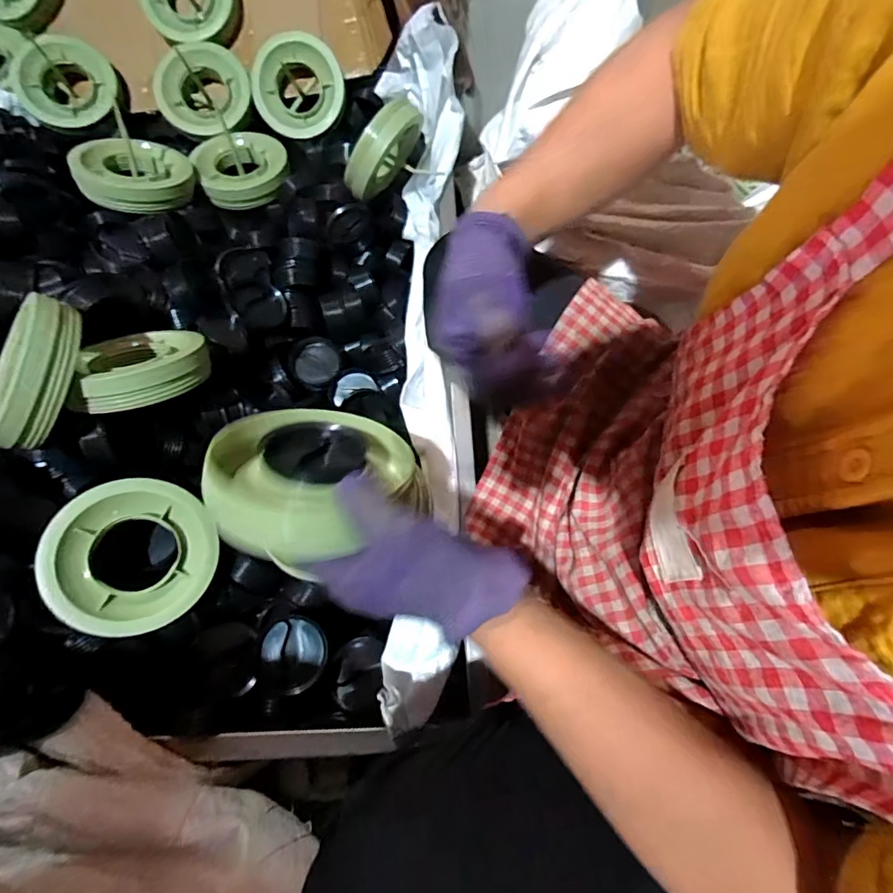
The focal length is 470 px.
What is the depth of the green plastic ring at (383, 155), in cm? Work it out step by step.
Endpoints: (410, 102), (355, 198)
True size: about 14.9 cm
Size in the image = sqrt((410 - 355)^2 + (198 - 102)^2) = 111 px
Depth = focal length * true size / size in the image = 470 * 14.9 / 111 = 63.1 cm
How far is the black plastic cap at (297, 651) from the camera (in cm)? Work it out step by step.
Endpoints: (293, 616), (293, 696)
True size: about 7.9 cm
Size in the image = 696 - 616 = 80 px
Depth = focal length * true size / size in the image = 470 * 7.9 / 80 = 46.4 cm
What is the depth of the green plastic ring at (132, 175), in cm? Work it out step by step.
Endpoints: (69, 169), (197, 180)
True size: about 16.7 cm
Size in the image = sqrt((197 - 69)^2 + (180 - 169)^2) = 128 px
Depth = focal length * true size / size in the image = 470 * 16.7 / 128 = 61.3 cm
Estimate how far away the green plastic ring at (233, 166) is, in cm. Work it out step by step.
Endpoints: (189, 159), (288, 159)
True size: about 14.1 cm
Size in the image = 288 - 189 = 99 px
Depth = focal length * true size / size in the image = 470 * 14.1 / 99 = 66.9 cm
